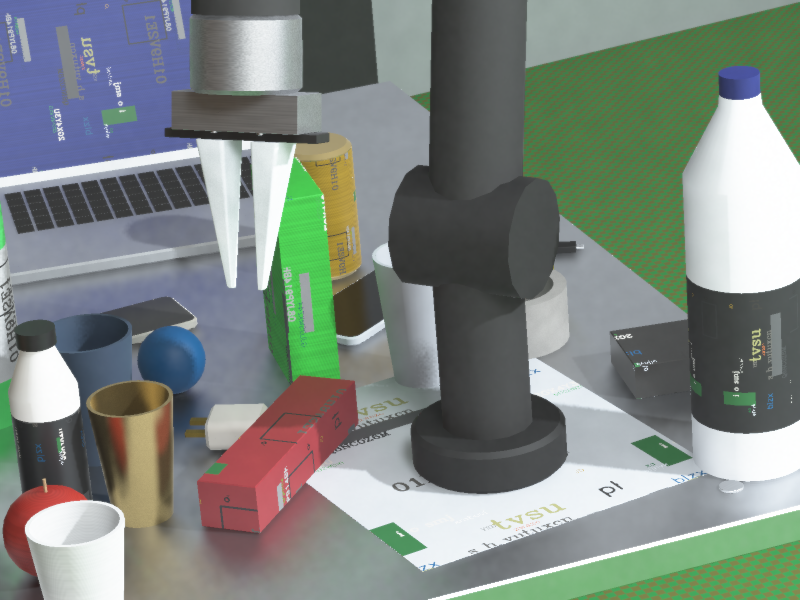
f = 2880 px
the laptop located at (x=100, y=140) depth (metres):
2.9
